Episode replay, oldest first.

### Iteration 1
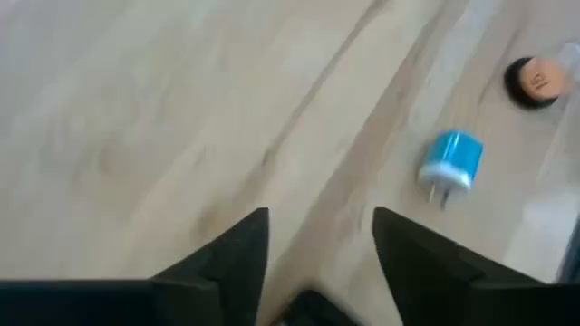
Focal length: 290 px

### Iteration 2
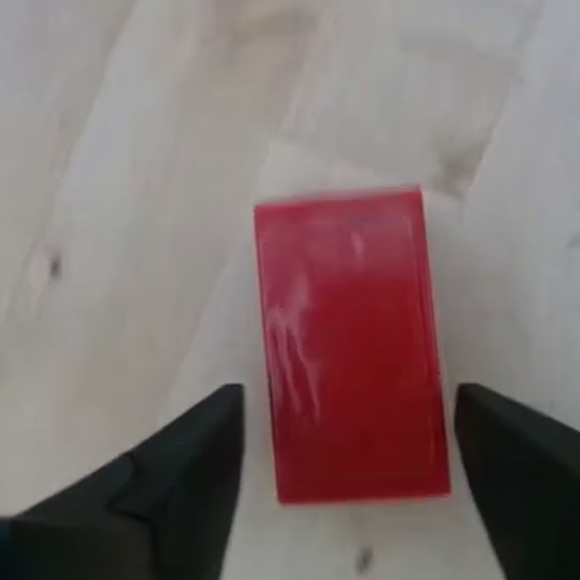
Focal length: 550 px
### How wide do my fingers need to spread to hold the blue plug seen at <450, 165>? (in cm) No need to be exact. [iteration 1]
Looks like 4 centimeters.

